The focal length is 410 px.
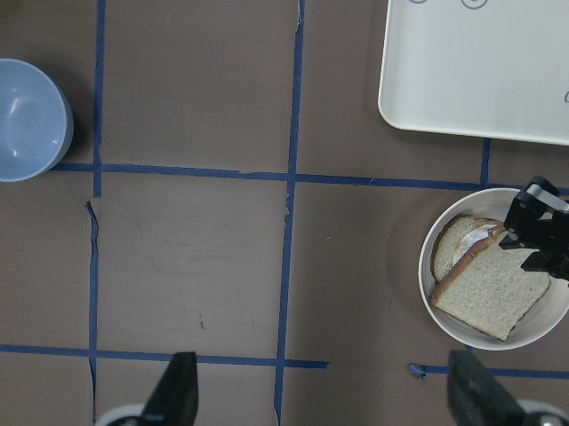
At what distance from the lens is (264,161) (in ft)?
1.680

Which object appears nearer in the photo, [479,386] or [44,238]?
[479,386]

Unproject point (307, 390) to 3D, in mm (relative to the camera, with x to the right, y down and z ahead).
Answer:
(24, 231, 534)

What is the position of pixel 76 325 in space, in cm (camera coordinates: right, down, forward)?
(-27.1, 14.5, 52.5)

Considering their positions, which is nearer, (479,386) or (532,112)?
(479,386)

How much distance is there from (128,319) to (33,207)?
0.185 m

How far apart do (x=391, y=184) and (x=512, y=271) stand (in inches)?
6.75

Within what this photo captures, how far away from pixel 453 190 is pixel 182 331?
388 mm

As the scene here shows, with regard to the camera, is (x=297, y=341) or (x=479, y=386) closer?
(x=479, y=386)

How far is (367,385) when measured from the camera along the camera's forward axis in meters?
0.535

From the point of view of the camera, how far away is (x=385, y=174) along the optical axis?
0.515 m

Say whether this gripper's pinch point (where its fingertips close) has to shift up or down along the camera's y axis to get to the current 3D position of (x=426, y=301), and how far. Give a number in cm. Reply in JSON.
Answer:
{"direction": "down", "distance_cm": 5.0}

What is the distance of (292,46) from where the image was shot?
0.502 meters

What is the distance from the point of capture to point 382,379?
1.753 feet

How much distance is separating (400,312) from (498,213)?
0.576 feet

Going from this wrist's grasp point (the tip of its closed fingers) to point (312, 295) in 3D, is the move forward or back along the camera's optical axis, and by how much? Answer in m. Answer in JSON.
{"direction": "forward", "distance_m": 0.365}

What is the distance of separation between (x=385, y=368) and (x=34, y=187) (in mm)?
502

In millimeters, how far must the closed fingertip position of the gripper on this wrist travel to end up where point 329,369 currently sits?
401

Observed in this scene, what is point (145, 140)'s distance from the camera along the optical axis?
50.9 centimetres

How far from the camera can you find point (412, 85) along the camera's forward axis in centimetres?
50.5

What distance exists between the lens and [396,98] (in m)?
0.506

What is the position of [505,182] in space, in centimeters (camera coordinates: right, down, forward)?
(27.3, -3.8, 51.8)

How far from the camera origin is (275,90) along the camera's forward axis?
1.660ft

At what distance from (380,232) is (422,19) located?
0.872 ft

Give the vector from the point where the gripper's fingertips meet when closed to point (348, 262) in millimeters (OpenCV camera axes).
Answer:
(64, 5, 362)
